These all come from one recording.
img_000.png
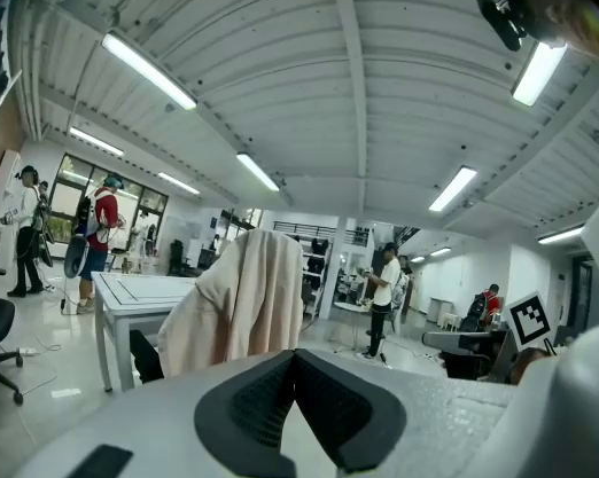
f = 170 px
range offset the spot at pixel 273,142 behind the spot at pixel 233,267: 2.20 m.
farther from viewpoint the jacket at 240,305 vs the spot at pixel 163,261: The spot at pixel 163,261.
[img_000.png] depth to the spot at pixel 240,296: 0.43 m.
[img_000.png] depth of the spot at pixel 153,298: 0.63 m.
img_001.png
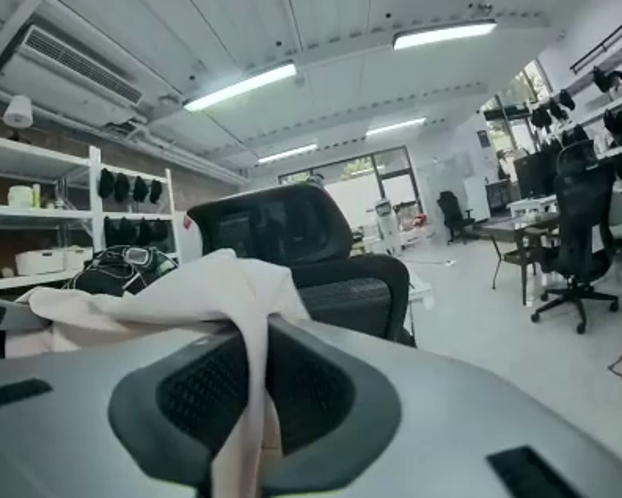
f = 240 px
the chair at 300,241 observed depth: 0.45 m.
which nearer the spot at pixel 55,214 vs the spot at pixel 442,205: The spot at pixel 55,214.
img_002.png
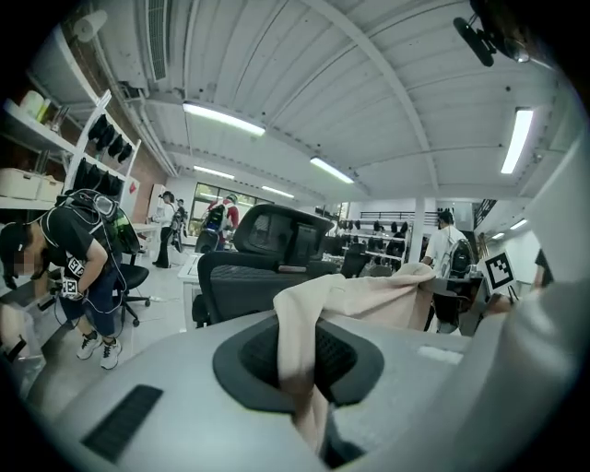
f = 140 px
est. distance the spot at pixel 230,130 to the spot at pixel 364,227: 4.04 m.
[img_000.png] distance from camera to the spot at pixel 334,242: 4.42 m.
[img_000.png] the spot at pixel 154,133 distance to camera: 2.47 m.
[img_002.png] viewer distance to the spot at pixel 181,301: 1.41 m.
